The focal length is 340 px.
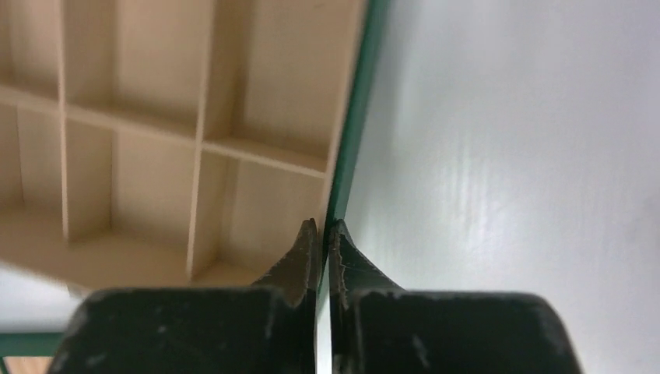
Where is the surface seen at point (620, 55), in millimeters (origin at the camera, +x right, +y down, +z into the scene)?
(130, -59, 149)

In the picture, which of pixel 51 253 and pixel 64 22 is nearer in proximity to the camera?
pixel 64 22

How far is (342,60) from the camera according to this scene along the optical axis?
15.9 cm

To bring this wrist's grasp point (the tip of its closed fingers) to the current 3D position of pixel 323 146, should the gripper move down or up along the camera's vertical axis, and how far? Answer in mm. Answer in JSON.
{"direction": "up", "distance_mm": 38}

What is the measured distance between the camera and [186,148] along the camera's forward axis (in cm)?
18.5

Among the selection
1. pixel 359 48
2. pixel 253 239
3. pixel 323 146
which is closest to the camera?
pixel 359 48

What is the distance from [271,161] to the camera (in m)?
0.157

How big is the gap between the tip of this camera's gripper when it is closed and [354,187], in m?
0.046

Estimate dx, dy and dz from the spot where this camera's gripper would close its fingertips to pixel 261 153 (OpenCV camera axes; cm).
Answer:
(-3.0, -3.4, 1.3)

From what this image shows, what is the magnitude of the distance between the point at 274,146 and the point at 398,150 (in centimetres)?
6.5

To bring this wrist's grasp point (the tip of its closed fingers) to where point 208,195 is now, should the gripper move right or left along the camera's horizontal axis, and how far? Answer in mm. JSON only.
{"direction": "left", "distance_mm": 62}

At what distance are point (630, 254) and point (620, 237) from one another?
10 millimetres

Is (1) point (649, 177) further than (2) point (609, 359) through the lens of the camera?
No

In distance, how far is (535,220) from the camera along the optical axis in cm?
17.3

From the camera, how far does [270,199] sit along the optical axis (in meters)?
0.183

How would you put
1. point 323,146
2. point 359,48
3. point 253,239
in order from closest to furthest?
point 359,48
point 323,146
point 253,239

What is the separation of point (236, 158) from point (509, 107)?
14.2 centimetres

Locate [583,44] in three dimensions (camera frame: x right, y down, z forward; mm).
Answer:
(115, -65, 151)

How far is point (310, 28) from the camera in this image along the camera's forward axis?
0.520 feet

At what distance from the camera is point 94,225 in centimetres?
19.8

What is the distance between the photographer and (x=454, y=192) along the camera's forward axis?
0.179m

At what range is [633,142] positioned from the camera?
0.156m

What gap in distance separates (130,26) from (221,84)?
0.218 feet

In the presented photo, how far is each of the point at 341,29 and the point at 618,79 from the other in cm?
12.8

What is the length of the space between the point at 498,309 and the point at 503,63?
160mm

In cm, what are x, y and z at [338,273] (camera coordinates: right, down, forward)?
(0.3, 2.2, 8.8)
